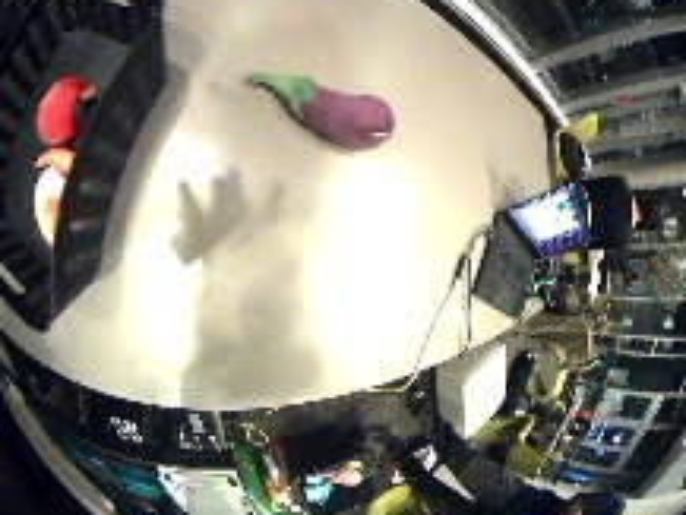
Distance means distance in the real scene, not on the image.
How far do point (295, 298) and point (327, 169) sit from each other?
20.5 cm

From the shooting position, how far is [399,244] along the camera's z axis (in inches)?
17.37

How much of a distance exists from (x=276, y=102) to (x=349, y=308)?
348mm

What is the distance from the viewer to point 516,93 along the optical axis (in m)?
0.620

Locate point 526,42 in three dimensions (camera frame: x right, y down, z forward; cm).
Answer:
(191.3, -219.6, 133.5)

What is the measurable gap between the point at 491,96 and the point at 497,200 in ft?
1.139

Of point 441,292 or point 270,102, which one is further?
point 441,292

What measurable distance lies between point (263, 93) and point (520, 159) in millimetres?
834

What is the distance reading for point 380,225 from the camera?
41.7 centimetres

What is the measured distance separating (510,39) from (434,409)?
3.226m

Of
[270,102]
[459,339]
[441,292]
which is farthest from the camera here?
[459,339]

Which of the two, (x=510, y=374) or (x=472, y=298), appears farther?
(x=510, y=374)

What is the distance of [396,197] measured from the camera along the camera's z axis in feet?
1.392

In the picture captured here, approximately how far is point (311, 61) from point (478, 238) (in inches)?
21.87

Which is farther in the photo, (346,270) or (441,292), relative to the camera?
(441,292)

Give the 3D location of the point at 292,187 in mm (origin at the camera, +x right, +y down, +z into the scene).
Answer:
(-77, -99, 340)

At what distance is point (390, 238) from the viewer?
0.429m

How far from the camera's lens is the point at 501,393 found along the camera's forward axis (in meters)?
1.418

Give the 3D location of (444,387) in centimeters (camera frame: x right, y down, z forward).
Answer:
(59.3, 85.4, 137.2)

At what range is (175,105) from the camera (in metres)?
0.247

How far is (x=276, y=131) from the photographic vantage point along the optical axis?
31.5cm

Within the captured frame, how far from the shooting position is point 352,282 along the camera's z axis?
1.338 feet

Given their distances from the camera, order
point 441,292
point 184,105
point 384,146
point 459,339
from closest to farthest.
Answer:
point 184,105
point 384,146
point 441,292
point 459,339
